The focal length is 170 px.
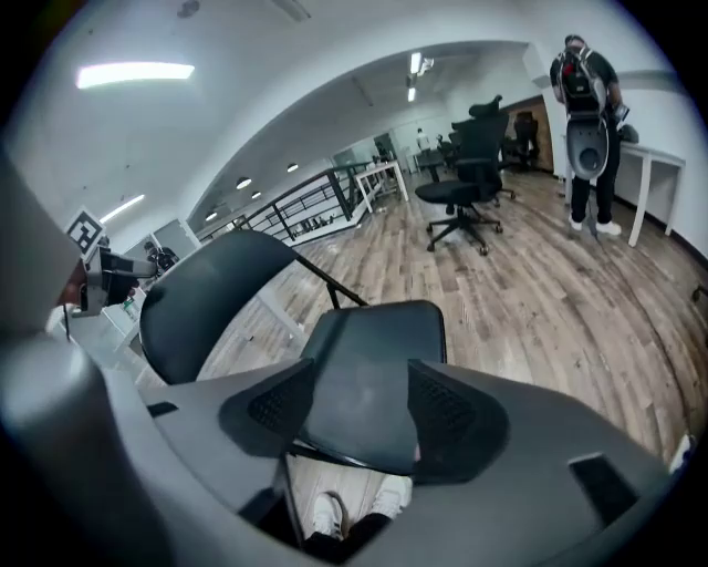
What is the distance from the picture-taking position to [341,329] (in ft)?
1.607

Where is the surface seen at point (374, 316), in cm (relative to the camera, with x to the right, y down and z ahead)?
(6.0, 10.6, 47.8)

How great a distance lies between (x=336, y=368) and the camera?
0.388 metres

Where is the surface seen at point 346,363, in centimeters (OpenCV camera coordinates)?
(-1.8, 20.9, 38.8)

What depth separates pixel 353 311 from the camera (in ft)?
1.726

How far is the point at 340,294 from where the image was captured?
1.363 metres

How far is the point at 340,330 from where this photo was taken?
0.487 metres

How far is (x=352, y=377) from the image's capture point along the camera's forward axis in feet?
1.162

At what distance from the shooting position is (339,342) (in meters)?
0.451

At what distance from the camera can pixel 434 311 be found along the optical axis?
0.402 metres

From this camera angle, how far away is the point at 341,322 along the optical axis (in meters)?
0.512

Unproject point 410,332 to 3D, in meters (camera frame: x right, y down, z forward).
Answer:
(0.139, 0.130, 0.385)
